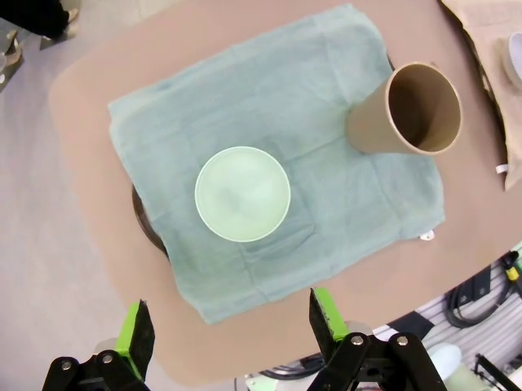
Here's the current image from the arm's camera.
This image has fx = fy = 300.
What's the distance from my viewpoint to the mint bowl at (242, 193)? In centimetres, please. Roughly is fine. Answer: approximately 39 cm
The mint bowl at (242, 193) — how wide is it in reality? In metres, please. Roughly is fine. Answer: approximately 0.12 m
